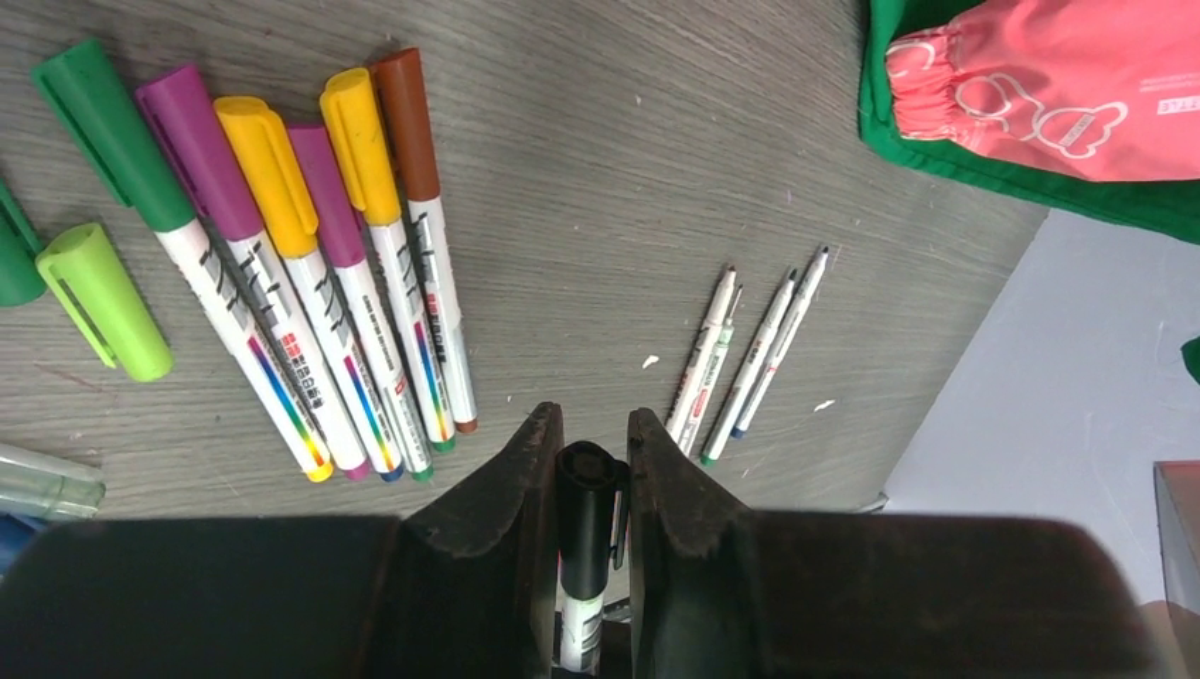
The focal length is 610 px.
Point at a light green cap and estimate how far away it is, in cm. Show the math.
Location: (81, 269)
Endpoints: (62, 235), (143, 380)
Apparent size = √((143 − 62)² + (380 − 235)²) = 166 px
Real size ≈ 4.0 cm
Distance = focal length × real size / apparent size = 610 × 4.0 / 166 = 14.7 cm
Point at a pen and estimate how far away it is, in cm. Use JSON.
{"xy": [398, 70], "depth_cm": 16.1}
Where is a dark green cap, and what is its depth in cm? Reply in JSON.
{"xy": [77, 81], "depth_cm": 12.4}
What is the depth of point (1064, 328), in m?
0.612
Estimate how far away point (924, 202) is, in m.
0.422
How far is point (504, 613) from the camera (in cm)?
5.4
